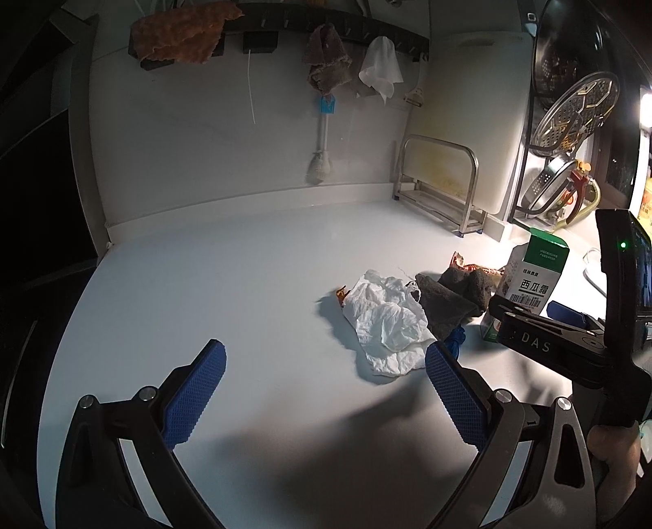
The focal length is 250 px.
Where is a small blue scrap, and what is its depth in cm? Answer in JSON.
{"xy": [457, 336], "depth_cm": 19.9}
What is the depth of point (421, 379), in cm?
18.8
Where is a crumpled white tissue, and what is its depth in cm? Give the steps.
Pixel: (387, 322)
Edge pixels: (357, 338), (420, 305)
Apparent size = sqrt((420 - 357)^2 + (338 - 305)^2) = 71 px
True size: about 6.4 cm
Distance = focal length * true size / apparent size = 250 * 6.4 / 71 = 22.5 cm
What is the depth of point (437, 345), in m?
0.102
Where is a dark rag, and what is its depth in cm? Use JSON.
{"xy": [444, 301], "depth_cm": 21.7}
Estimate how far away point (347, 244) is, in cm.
37.8
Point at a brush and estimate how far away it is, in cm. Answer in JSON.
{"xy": [325, 134], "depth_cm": 44.7}
